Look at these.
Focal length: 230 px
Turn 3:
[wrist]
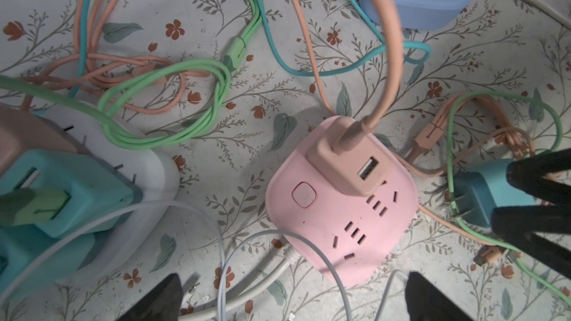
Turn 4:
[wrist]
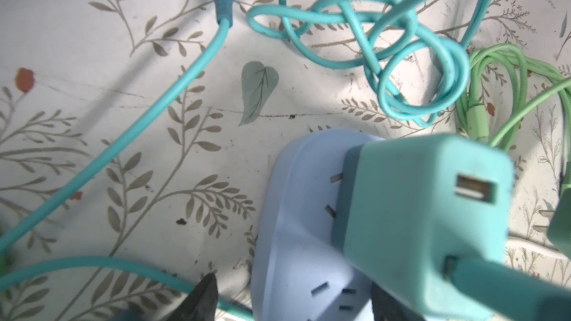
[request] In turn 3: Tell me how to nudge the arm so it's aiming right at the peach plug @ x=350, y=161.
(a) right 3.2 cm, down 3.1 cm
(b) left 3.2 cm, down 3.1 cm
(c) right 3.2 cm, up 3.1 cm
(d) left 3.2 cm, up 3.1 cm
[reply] c
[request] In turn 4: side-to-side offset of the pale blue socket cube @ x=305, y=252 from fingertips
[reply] Right 0.6 cm
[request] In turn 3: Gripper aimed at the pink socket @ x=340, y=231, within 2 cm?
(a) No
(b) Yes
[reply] a
